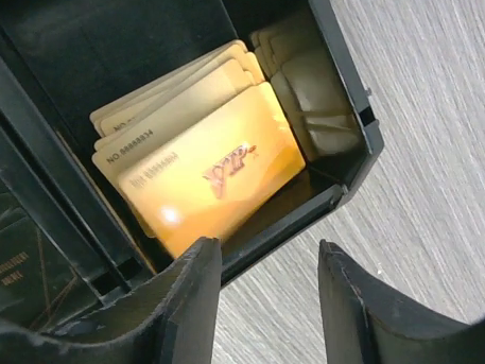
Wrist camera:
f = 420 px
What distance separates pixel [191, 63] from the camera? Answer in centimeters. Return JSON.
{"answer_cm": 21.5}
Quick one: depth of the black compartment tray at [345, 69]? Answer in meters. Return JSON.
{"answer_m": 0.170}
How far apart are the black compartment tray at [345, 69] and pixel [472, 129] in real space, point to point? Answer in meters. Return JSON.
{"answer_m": 0.189}
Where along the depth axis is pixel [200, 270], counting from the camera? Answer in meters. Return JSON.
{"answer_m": 0.111}
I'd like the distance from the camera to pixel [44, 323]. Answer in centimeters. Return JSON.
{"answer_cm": 20.5}
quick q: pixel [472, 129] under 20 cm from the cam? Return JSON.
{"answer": false}
